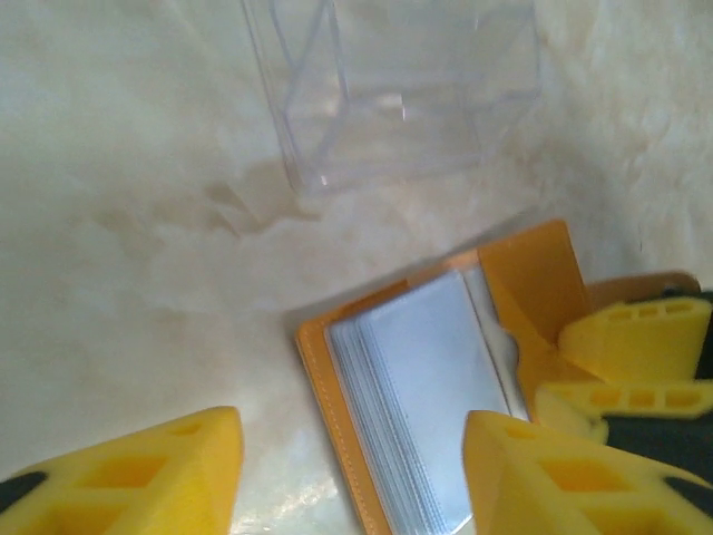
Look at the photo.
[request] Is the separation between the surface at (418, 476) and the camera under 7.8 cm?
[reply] nope
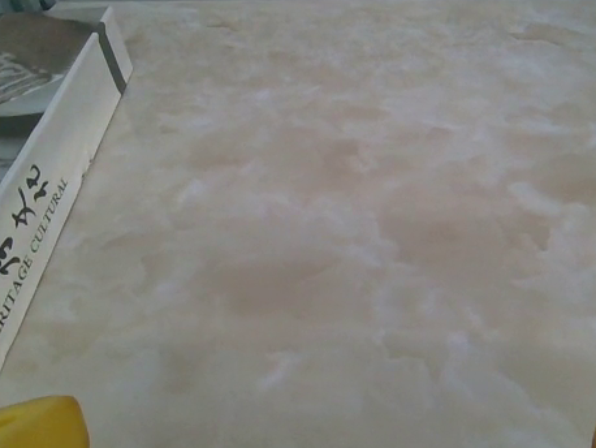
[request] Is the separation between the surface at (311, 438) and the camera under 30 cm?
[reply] yep
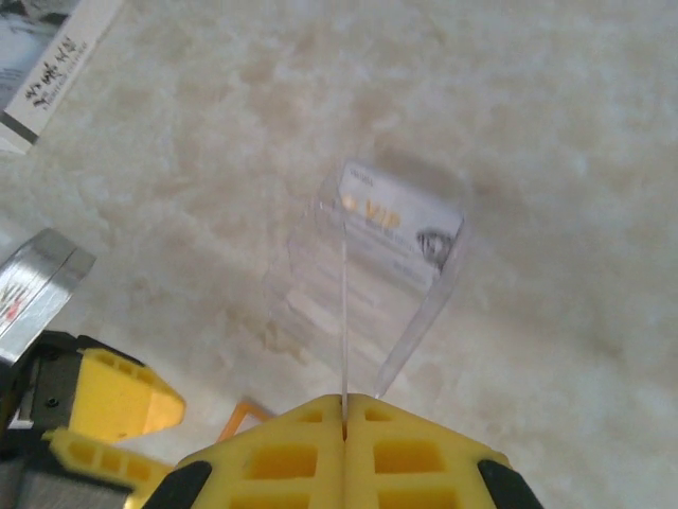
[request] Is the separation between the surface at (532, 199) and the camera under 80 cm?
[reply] yep
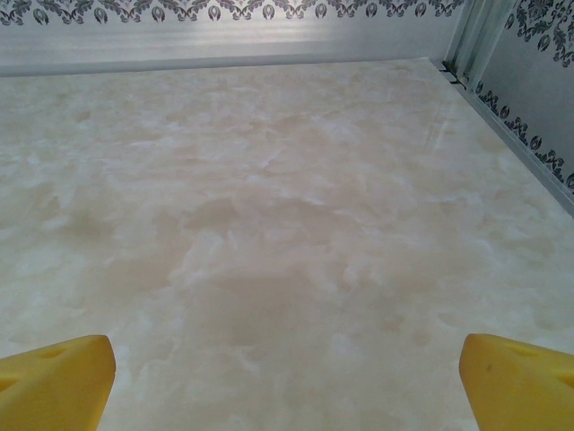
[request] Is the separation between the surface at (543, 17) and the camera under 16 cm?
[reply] nope
